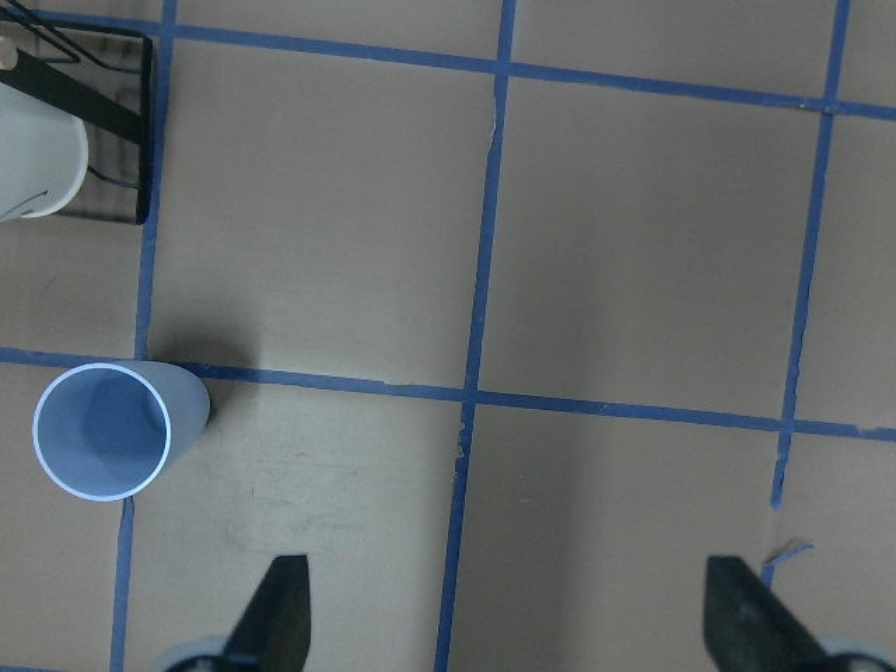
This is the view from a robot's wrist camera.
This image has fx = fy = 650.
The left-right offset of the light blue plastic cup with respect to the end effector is 9.7 inches left.
